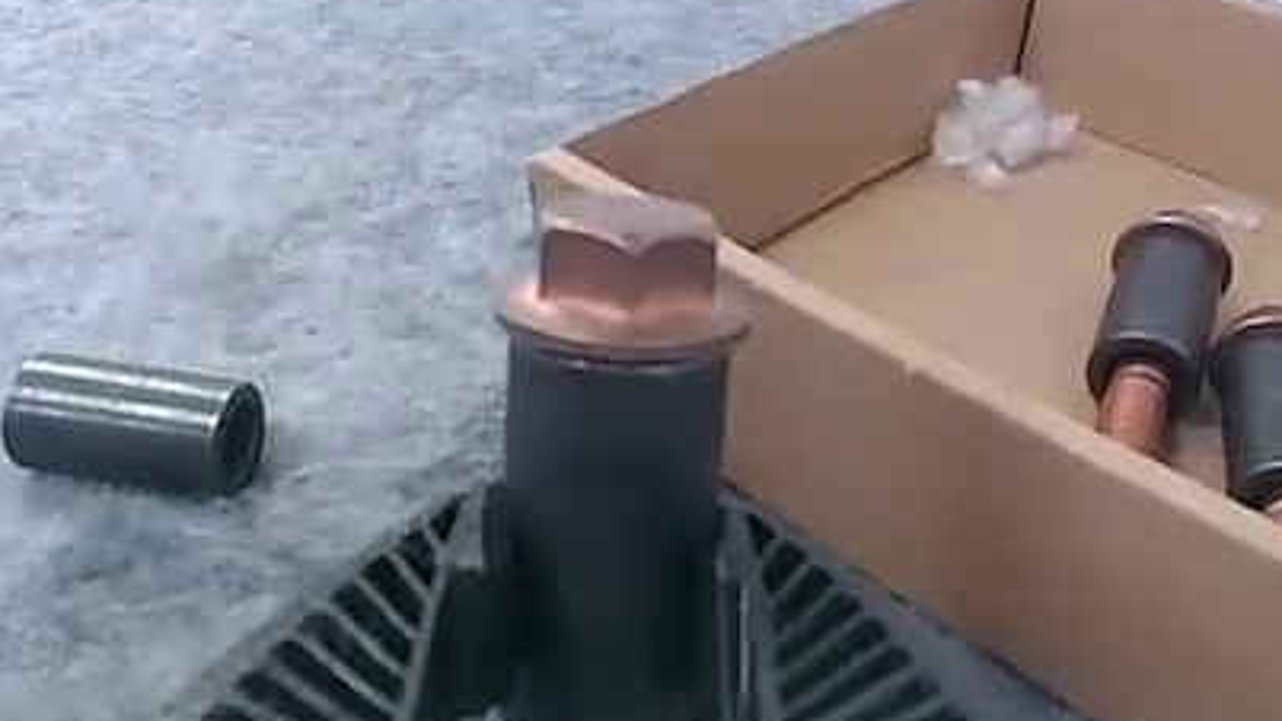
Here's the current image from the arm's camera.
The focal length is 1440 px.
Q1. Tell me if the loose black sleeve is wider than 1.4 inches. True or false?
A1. false

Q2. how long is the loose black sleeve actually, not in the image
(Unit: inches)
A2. 1.4

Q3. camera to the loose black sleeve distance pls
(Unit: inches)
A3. 8.0

